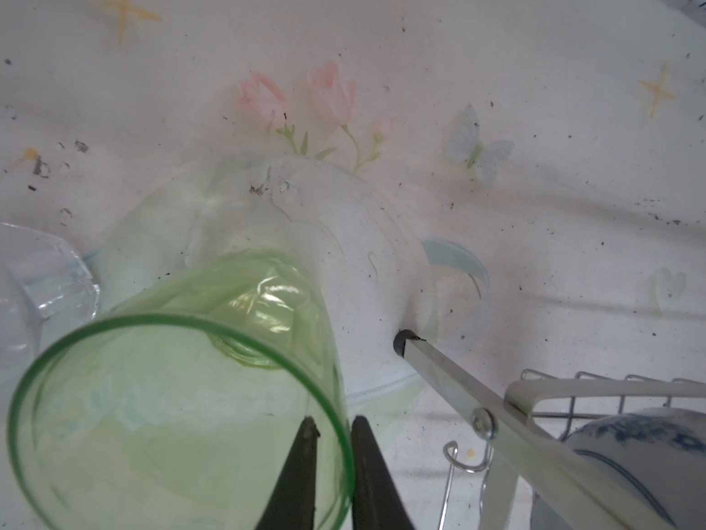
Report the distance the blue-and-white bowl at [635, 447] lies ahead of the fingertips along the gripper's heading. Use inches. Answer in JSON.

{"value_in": 0.6}

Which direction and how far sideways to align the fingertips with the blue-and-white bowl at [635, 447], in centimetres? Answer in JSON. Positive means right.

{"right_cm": 11.8}

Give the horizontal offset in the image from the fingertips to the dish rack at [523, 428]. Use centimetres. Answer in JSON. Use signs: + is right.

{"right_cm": 6.3}

